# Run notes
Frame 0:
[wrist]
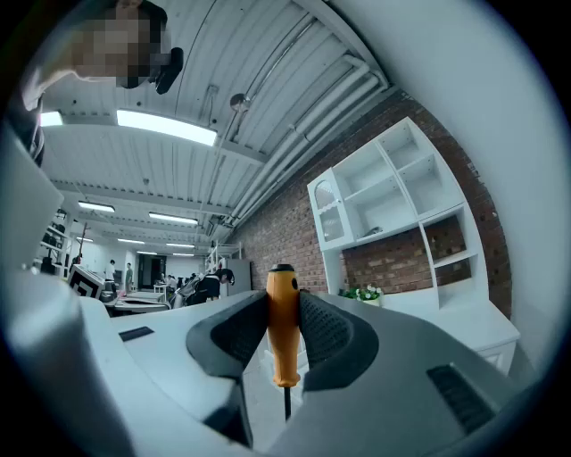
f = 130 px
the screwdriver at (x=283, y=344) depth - 0.09 metres
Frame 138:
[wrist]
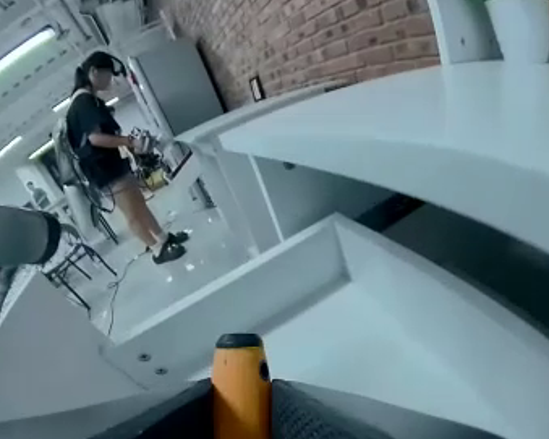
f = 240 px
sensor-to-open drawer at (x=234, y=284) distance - 0.23 metres
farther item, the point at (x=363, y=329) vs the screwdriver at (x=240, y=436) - the point at (x=363, y=329)
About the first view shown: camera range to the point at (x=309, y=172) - 1.73 metres
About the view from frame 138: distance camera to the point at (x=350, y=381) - 0.18 metres
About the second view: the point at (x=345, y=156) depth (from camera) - 0.09 metres
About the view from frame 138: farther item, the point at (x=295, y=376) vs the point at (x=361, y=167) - the point at (x=295, y=376)
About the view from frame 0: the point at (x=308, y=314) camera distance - 0.09 metres
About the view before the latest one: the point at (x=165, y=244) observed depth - 3.79 metres
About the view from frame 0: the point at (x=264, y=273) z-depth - 2.33 metres
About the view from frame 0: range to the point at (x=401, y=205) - 0.81 metres
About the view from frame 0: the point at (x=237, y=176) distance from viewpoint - 2.33 metres
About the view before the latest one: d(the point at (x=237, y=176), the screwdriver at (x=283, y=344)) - 2.62 metres
